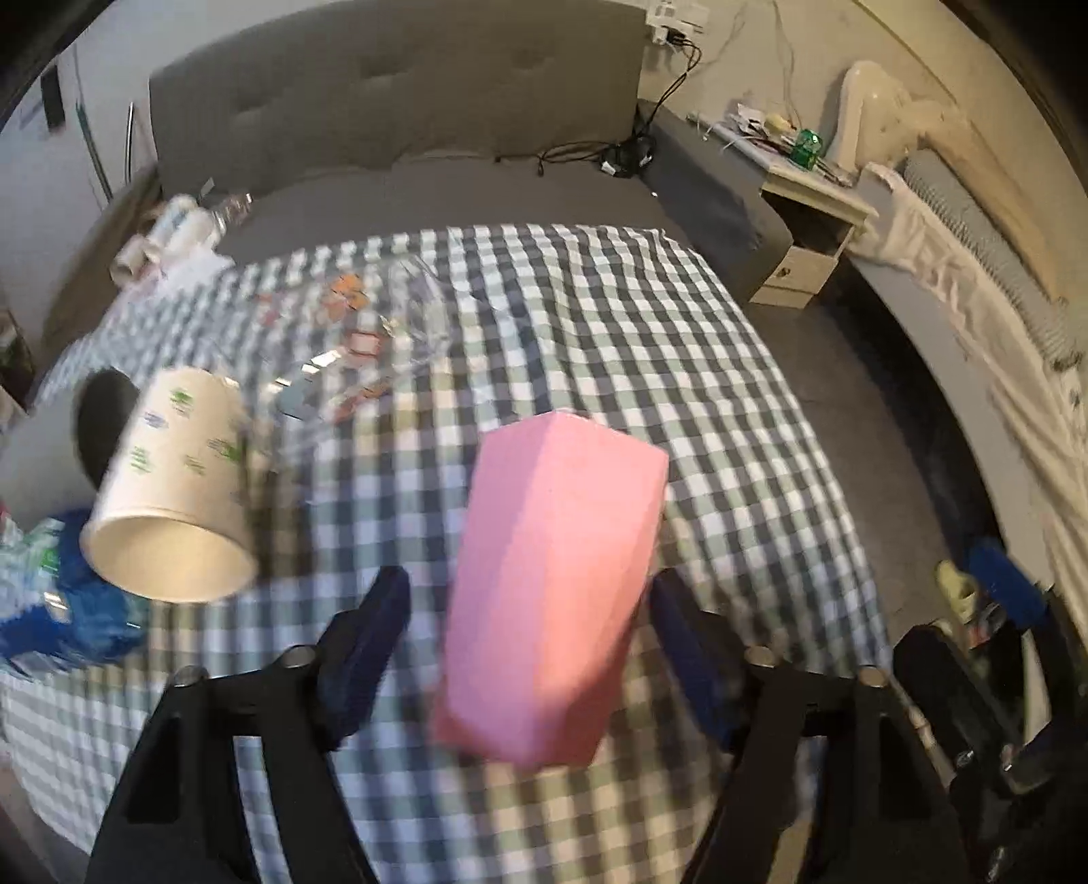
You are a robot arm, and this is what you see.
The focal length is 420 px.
<question>Suppose this picture is shown in a mirrored, selfie-style preview. Does the pink hexagonal cup located at (x=564, y=498) appear on the left or right side of the white paper cup located at (x=187, y=553)? Format: JSON</question>
<answer>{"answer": "left"}</answer>
<question>Rotate the picture so its left edge becomes the top. Is the white paper cup located at (x=187, y=553) now above or below the pink hexagonal cup located at (x=564, y=498)? Format: JSON</question>
<answer>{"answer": "above"}</answer>
